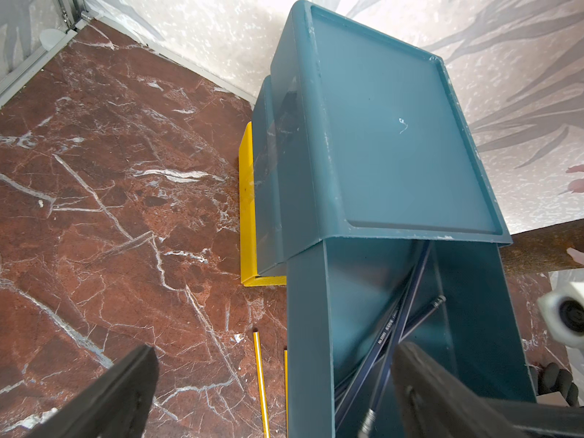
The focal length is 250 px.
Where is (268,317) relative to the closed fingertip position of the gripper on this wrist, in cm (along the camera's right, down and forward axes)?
(-2.7, 7.8, 24.5)

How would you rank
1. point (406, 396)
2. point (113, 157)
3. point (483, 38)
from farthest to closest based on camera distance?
point (483, 38), point (113, 157), point (406, 396)

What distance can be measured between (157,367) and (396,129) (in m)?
0.228

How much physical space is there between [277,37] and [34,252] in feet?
1.402

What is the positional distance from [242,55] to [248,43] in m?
0.023

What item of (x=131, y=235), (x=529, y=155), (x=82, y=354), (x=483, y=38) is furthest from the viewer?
(x=529, y=155)

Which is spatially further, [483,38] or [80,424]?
[483,38]

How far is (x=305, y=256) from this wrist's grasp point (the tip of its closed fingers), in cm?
9.1

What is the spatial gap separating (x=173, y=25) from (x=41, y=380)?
49.3 cm

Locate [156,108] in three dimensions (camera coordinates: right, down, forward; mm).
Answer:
(-213, -162, 369)

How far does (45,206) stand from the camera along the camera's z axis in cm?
26.9

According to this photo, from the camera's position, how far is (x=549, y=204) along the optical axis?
0.580 metres

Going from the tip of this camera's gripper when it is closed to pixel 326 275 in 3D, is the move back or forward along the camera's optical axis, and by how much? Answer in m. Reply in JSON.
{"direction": "forward", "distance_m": 0.061}

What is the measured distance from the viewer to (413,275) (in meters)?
0.259

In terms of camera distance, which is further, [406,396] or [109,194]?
[109,194]

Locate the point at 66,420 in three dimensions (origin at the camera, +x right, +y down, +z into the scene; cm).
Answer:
(-5.6, 4.7, 5.7)

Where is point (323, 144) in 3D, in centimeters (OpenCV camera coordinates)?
(2.2, -4.9, 17.6)

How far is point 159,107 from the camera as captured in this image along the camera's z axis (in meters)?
0.372

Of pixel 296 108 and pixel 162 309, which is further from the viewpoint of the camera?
pixel 162 309

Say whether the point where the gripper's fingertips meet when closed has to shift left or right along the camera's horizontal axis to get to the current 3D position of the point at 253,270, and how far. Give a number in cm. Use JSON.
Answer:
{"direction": "left", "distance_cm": 4.0}

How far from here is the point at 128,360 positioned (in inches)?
3.12

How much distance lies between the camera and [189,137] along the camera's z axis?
0.377 m

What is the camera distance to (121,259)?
0.286m

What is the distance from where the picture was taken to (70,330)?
0.245 metres

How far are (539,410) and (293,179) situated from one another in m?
0.179

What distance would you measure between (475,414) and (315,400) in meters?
0.114

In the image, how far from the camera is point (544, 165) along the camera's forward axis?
0.502 meters
